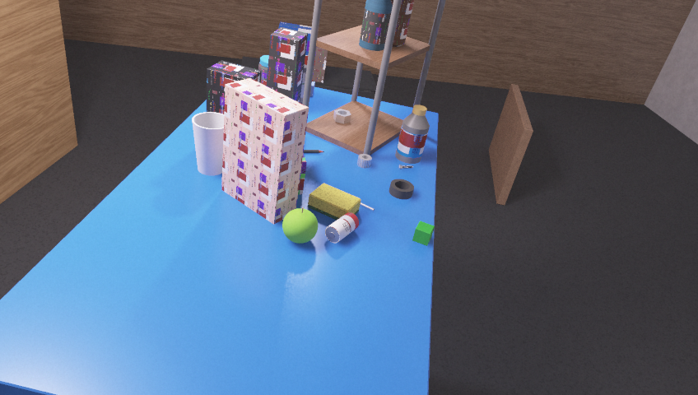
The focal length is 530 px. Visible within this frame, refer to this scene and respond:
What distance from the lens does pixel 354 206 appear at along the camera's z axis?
1004 mm

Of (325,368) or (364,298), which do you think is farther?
(364,298)

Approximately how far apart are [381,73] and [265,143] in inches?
13.38

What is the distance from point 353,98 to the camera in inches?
57.33

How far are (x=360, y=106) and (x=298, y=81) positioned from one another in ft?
0.638

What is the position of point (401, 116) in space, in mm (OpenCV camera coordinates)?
(143, -221, 1459)

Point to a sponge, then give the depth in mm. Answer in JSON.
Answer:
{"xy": [332, 202], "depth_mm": 1001}

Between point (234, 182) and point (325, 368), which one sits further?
point (234, 182)

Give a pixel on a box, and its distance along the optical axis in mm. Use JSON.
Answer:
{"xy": [262, 148], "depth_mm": 910}

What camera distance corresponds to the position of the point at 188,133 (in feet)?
3.911

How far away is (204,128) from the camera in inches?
39.26

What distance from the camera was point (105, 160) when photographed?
104.32 inches

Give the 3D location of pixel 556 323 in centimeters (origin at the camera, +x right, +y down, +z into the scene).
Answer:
(84.7, 51.5, 218.0)

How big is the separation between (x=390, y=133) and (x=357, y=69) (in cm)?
21.5

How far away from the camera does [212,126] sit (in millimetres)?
1067

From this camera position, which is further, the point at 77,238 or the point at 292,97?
the point at 292,97

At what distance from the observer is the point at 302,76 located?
53.62 inches

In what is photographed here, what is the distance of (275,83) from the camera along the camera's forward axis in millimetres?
1314

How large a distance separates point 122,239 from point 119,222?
0.045 meters

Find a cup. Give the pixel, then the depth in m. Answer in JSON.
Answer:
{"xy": [209, 141], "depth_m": 1.015}

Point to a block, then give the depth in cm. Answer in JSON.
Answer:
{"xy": [423, 233], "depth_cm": 97.4}
